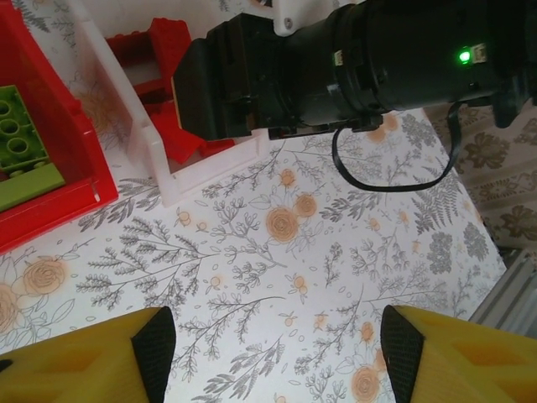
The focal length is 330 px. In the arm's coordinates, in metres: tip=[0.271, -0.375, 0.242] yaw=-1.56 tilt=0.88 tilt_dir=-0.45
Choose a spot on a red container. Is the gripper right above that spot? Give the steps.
Red container: at (65, 130)
Going straight down, the gripper lands at: (154, 312)
Offset right in the picture ~ -0.085 m
Offset up in the picture ~ 0.130 m
Picture right, in the arm's axes = (cos(yaw), sin(yaw)) = (cos(-1.56), sin(-1.56)) = (0.011, -1.000)
Picture up, in the arm's axes = (-sin(yaw), cos(yaw)) = (1.000, 0.011)
Move = offset right * picture right + offset up * picture up = -0.085 * (0.011, -1.000) + 0.130 * (1.000, 0.011) = (0.129, 0.086) m
New position = tip + move = (0.271, -0.375) + (0.129, 0.086) = (0.400, -0.289) m
Distance to move = sqrt(0.129**2 + 0.086**2) = 0.155 m
Lined up (within 0.02 m)? 0.155 >= 0.02, so no
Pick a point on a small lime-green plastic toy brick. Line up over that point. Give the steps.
Small lime-green plastic toy brick: at (23, 186)
Going straight down, the gripper lands at: (154, 312)
Offset right in the picture ~ -0.105 m
Offset up in the picture ~ 0.087 m
Picture right, in the arm's axes = (cos(yaw), sin(yaw)) = (cos(-1.56), sin(-1.56)) = (0.011, -1.000)
Picture up, in the arm's axes = (-sin(yaw), cos(yaw)) = (1.000, 0.011)
Move = offset right * picture right + offset up * picture up = -0.105 * (0.011, -1.000) + 0.087 * (1.000, 0.011) = (0.086, 0.106) m
New position = tip + move = (0.271, -0.375) + (0.086, 0.106) = (0.357, -0.269) m
Distance to move = sqrt(0.086**2 + 0.106**2) = 0.136 m
Lined up before the move (within 0.02 m)? 0.136 >= 0.02, so no
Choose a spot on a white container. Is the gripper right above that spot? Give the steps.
White container: at (190, 180)
Going straight down, the gripper lands at: (154, 312)
Offset right in the picture ~ 0.014 m
Offset up in the picture ~ 0.112 m
Picture right, in the arm's axes = (cos(yaw), sin(yaw)) = (cos(-1.56), sin(-1.56)) = (0.011, -1.000)
Picture up, in the arm's axes = (-sin(yaw), cos(yaw)) = (1.000, 0.011)
Move = offset right * picture right + offset up * picture up = 0.014 * (0.011, -1.000) + 0.112 * (1.000, 0.011) = (0.112, -0.013) m
New position = tip + move = (0.271, -0.375) + (0.112, -0.013) = (0.383, -0.388) m
Distance to move = sqrt(0.112**2 + (-0.013)**2) = 0.113 m
Lined up (within 0.02 m)? 0.113 >= 0.02, so no
